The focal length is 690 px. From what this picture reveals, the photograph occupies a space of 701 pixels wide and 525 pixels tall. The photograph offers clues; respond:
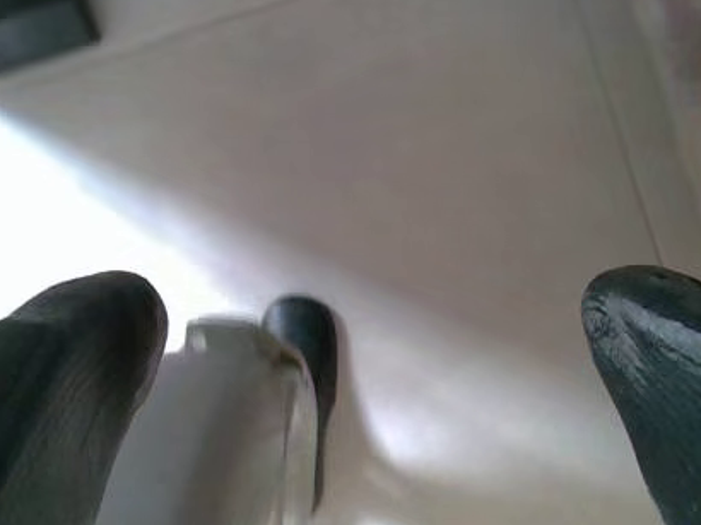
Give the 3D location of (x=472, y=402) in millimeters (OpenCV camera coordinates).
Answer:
(109, 125, 629)

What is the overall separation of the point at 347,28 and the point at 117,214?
273mm

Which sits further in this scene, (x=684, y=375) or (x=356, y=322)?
(x=356, y=322)

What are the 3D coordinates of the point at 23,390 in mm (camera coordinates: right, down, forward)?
(-32, 13, 67)

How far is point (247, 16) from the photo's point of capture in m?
0.613

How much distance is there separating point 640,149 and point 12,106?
22.58 inches

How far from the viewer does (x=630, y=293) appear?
90mm

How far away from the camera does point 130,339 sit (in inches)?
3.66

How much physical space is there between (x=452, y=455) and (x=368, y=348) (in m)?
0.123

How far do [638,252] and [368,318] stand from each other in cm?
24.8

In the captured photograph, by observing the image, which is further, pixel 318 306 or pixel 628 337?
pixel 318 306

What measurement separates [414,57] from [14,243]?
0.410 metres

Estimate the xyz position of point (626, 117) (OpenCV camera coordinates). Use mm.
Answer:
(244, -129, 610)

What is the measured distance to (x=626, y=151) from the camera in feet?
2.014

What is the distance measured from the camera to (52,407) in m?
0.069

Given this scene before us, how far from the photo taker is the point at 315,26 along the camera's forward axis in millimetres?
614

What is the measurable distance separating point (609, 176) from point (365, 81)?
23.5 cm

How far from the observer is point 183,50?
2.027ft

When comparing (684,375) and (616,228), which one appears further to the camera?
(616,228)

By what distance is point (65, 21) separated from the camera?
2.018 ft

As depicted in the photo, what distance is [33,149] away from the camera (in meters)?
0.633
